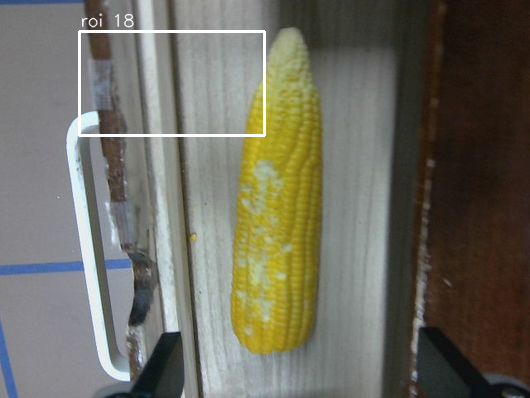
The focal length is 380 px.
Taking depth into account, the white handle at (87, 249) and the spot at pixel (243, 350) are 130mm apart.
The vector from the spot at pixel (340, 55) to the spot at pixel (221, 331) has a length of 201mm.
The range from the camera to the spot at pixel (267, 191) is 204mm.
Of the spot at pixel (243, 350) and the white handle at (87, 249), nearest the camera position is the white handle at (87, 249).
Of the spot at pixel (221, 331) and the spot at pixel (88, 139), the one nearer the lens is the spot at pixel (88, 139).
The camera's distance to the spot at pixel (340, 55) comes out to 234mm.
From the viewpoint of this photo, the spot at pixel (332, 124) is 244mm away.
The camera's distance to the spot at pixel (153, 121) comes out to 199mm.
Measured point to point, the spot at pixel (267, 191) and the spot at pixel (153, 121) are 70mm apart.
